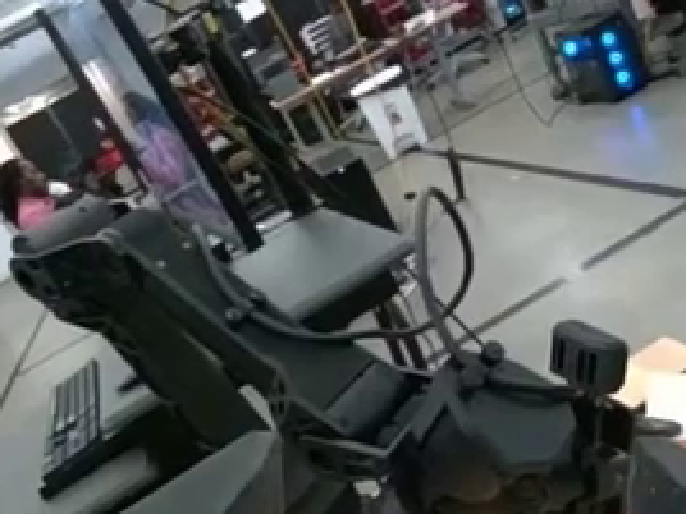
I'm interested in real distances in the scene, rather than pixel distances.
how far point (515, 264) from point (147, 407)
It's about 263 centimetres.

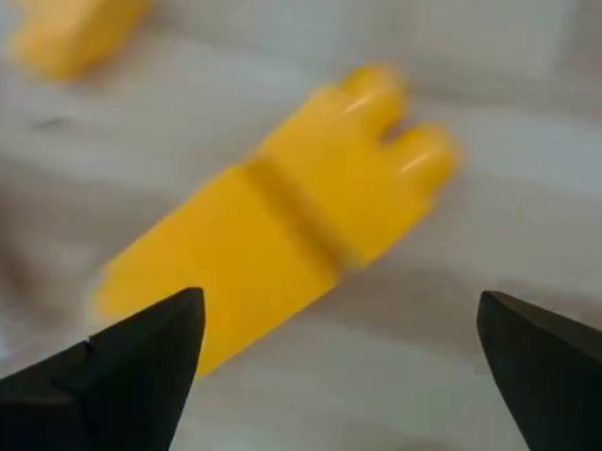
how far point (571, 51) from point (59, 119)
It's about 23 centimetres.

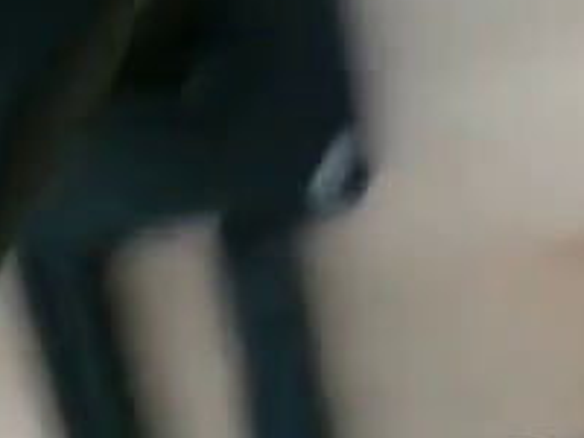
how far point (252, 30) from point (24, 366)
It's about 12 centimetres.

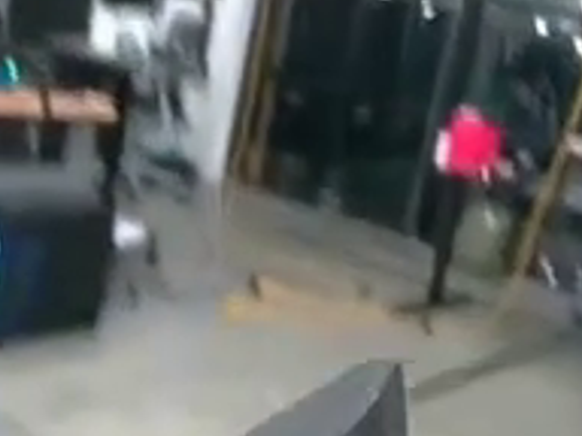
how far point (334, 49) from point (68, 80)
It's about 216 centimetres.

